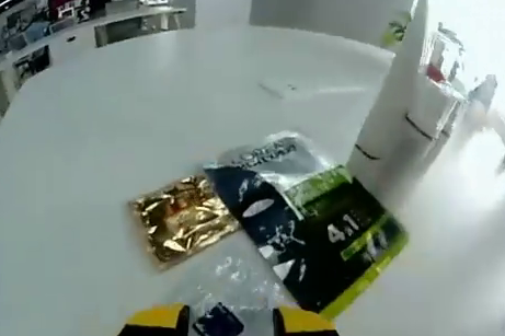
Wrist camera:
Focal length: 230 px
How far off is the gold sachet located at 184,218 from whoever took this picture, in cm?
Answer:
16.1 centimetres, roughly.
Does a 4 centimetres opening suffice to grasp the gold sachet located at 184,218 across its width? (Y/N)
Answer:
N.
